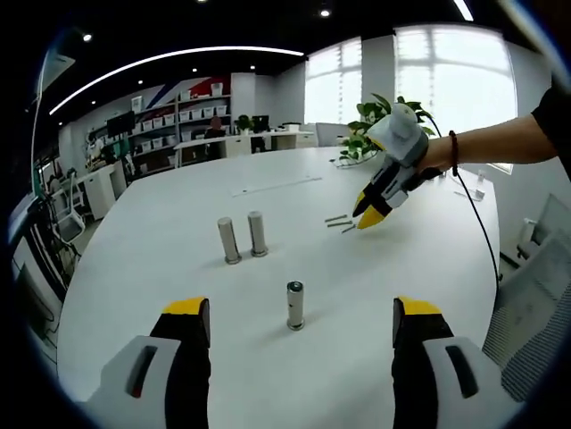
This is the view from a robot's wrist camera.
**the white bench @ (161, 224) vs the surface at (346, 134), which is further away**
the surface at (346, 134)

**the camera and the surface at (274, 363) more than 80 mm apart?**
yes

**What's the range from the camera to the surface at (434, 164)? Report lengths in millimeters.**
219 mm

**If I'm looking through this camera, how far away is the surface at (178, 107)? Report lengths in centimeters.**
373.9 cm

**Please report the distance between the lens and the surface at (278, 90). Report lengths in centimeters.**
491.1 cm

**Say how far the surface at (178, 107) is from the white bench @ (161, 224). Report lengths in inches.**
212.3 in

